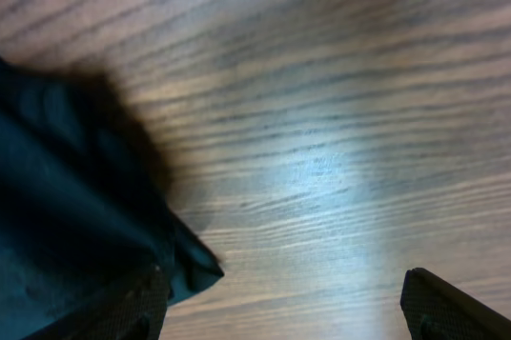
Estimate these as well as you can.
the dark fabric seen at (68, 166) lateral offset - left by 7.9 cm
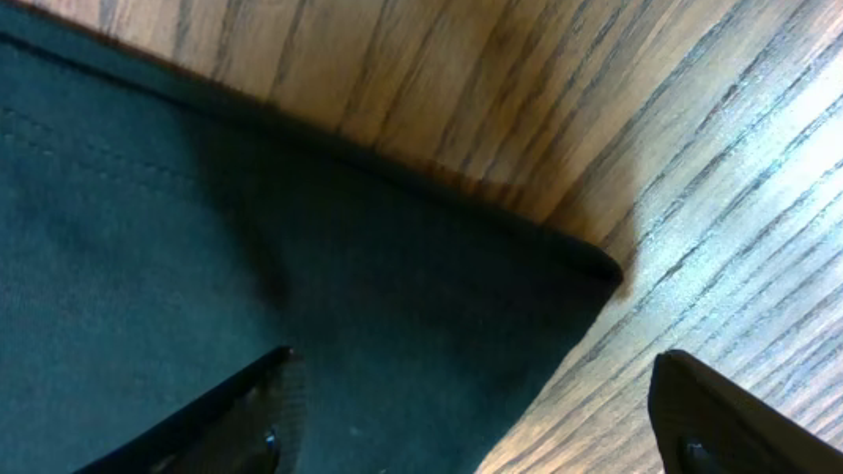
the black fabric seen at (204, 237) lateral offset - left by 5.6 cm
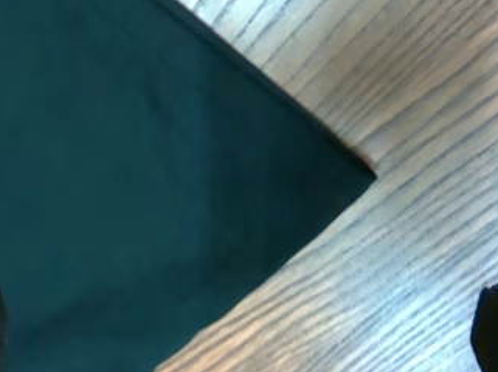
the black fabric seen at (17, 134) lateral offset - left by 11.5 cm
